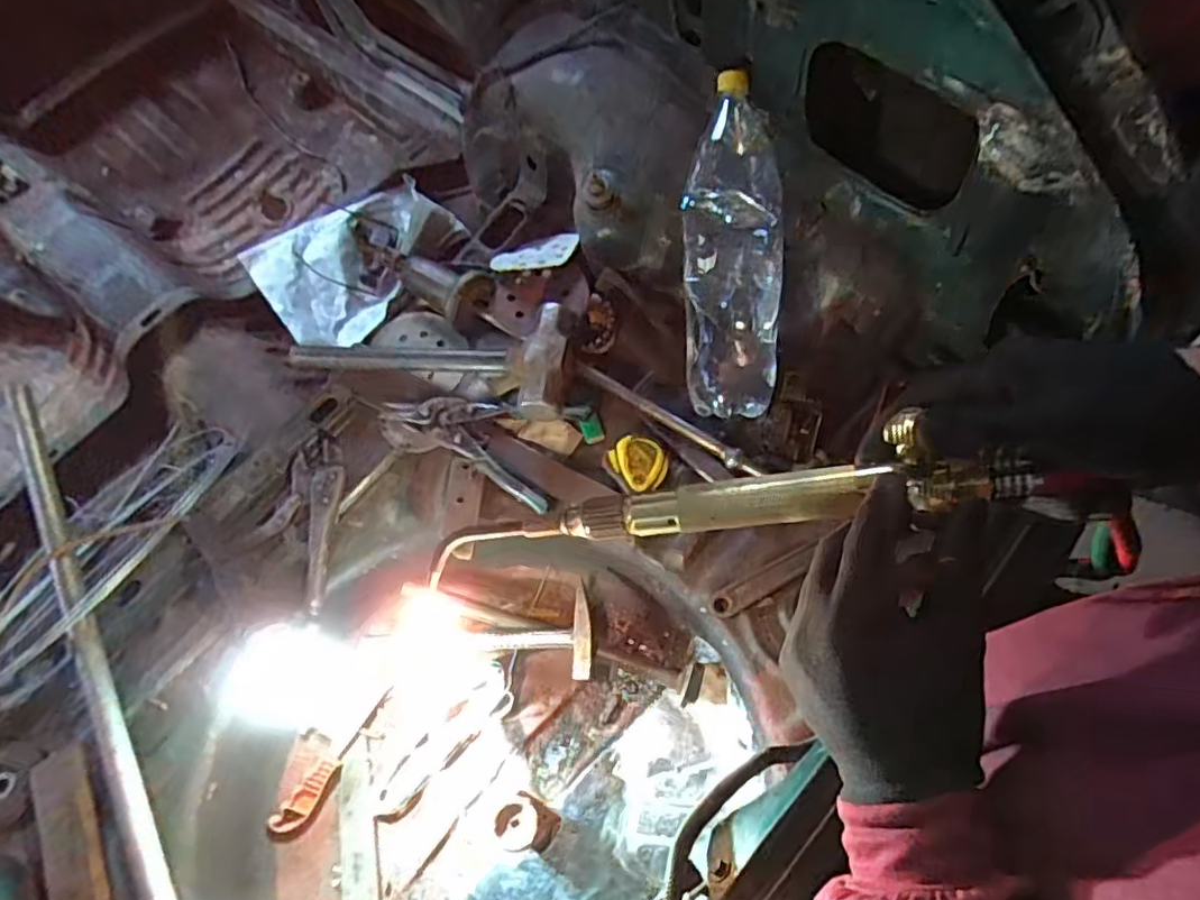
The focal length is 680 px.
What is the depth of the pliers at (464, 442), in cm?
76.3
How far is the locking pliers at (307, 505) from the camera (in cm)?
78.0
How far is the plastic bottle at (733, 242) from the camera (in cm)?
73.1
